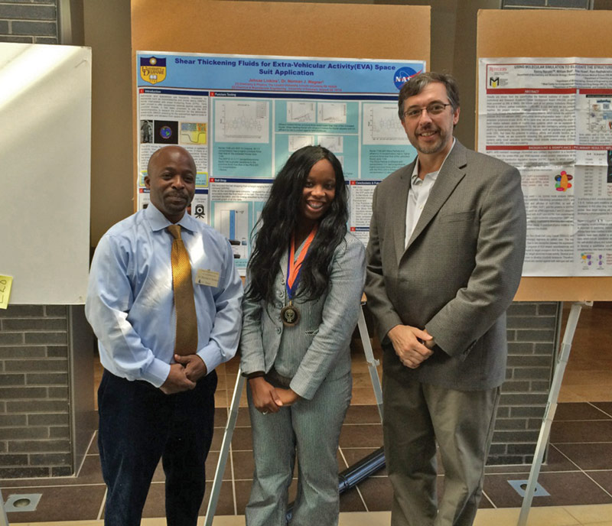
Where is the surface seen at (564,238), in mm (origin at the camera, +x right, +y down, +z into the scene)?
(1117, -104, 2504)

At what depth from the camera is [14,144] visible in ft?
7.55

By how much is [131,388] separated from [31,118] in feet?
4.12

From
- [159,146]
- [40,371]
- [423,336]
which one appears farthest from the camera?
[40,371]

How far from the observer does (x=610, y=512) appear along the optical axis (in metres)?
2.62

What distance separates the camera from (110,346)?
64.0 inches

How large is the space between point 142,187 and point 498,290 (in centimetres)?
141

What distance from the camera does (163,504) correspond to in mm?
2627

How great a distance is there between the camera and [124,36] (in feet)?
18.3

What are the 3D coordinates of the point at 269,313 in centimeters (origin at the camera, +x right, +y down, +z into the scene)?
(-11, 16, 182)

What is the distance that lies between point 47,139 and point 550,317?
8.47 feet

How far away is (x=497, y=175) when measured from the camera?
5.63ft

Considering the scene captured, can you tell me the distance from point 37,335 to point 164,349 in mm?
1451

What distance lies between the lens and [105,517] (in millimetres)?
1787

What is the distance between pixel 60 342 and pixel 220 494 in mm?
1079

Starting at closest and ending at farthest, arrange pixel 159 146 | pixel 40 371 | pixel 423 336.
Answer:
pixel 423 336
pixel 159 146
pixel 40 371

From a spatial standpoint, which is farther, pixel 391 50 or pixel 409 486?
pixel 391 50

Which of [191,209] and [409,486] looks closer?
[409,486]

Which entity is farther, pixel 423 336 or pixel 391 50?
pixel 391 50

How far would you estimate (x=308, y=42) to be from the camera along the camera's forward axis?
234cm

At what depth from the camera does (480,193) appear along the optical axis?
1729mm

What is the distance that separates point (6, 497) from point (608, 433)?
3.40 metres

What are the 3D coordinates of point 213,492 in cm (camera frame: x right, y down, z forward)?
(-34, 84, 212)
